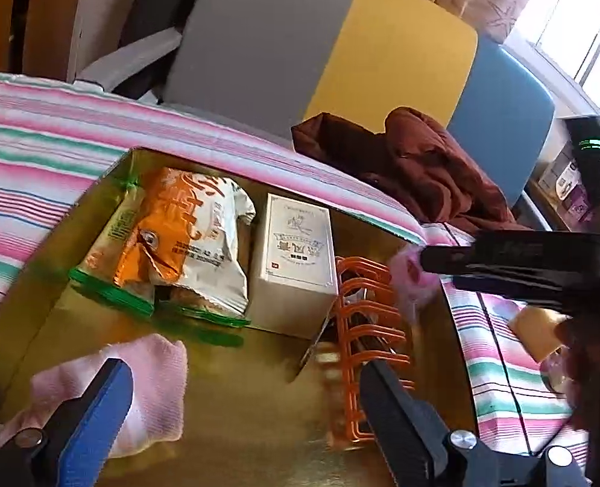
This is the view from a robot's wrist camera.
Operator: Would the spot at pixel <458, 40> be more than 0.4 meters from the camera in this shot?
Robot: Yes
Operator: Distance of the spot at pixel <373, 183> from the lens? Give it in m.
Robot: Roughly 0.507 meters
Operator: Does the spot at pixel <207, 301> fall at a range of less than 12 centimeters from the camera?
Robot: No
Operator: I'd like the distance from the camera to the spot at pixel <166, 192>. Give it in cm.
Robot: Roughly 20.8 centimeters
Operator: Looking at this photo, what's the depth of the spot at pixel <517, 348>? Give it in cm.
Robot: Roughly 38.4 centimeters
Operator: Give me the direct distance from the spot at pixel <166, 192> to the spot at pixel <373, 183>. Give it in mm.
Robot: Roughly 354 millimeters
